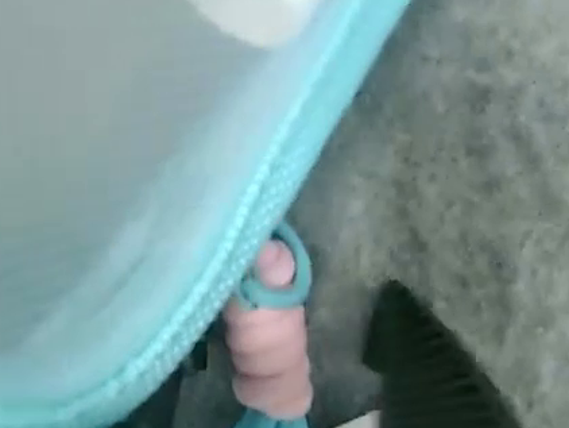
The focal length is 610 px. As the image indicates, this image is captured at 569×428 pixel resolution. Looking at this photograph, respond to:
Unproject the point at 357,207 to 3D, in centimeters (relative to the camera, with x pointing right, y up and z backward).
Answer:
(1.6, 0.1, -13.2)

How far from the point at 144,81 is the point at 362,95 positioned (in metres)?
0.048

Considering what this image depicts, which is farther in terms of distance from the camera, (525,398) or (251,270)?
(525,398)

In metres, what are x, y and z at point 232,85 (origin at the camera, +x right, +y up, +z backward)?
(-0.012, 0.029, -0.135)

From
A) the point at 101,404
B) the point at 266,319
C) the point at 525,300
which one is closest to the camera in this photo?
the point at 101,404

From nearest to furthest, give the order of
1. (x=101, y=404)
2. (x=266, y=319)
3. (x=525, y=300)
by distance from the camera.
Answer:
(x=101, y=404), (x=266, y=319), (x=525, y=300)

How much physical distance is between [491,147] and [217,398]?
0.082 meters

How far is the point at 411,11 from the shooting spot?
0.132 m

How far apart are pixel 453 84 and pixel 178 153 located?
0.206 feet

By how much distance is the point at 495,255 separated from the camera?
0.143 m

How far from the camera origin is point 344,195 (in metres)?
0.130

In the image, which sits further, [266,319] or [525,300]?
[525,300]

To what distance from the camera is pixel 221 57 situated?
0.134 meters

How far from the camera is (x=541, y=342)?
15.0cm

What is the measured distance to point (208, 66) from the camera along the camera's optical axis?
0.441 feet

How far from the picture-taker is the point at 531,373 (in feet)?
0.493

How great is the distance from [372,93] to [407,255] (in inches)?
1.43

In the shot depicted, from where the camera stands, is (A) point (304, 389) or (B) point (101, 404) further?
(A) point (304, 389)

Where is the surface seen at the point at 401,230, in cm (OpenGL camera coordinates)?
(2.6, -0.4, -13.5)

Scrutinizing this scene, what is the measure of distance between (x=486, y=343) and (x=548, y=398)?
0.077 feet

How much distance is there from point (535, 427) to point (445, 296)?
1.68 inches

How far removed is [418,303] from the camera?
0.132 metres

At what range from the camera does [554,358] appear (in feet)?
0.497
